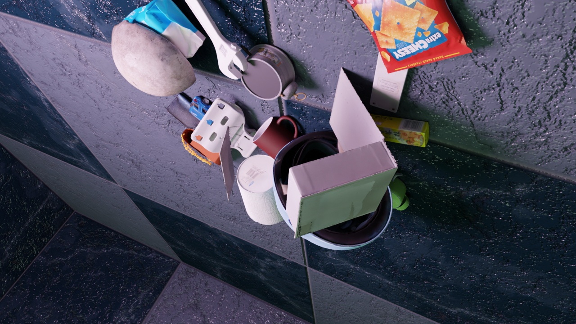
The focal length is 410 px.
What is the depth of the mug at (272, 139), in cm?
93.4
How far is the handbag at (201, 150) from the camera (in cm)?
109.7
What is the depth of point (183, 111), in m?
1.070
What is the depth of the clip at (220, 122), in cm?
97.7
